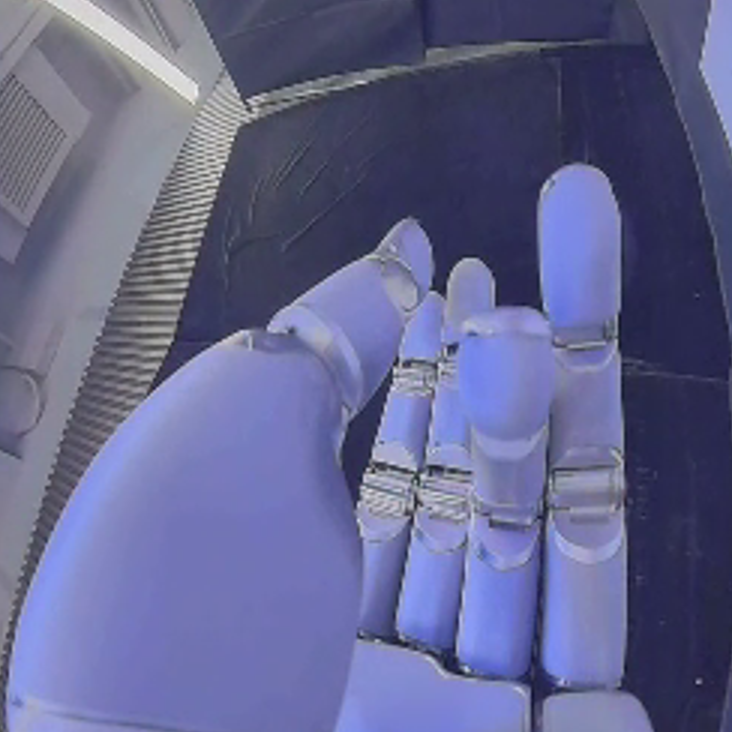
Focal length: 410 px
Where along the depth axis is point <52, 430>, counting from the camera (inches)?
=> 45.9 inches
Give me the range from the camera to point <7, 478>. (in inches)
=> 44.1 inches
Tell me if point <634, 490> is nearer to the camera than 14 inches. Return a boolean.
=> False
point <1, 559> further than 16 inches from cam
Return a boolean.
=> True
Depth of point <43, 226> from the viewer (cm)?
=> 141.1 centimeters
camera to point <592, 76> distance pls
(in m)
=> 0.987 meters
